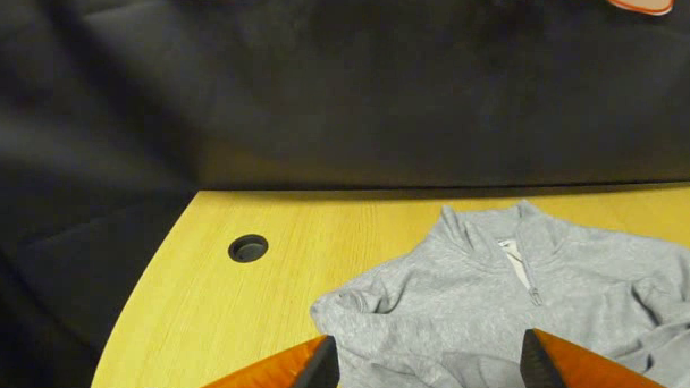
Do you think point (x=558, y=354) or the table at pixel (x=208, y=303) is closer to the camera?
point (x=558, y=354)
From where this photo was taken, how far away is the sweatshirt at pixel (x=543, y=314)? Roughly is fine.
31cm
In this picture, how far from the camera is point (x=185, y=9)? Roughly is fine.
35cm
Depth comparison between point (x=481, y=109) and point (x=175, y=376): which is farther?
point (x=481, y=109)
